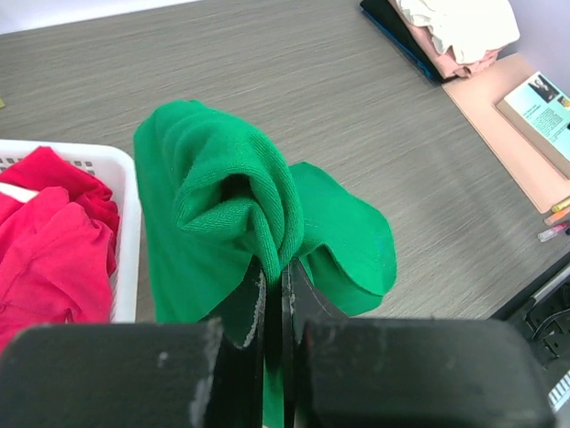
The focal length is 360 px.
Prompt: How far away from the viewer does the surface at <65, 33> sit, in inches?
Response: 22in.

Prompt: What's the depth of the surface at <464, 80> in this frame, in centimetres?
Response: 72cm.

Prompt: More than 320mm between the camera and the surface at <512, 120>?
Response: Yes.

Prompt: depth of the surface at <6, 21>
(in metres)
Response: 0.52m.

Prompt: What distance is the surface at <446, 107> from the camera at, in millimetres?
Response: 688mm.

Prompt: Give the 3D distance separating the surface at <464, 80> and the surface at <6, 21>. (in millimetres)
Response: 794mm.

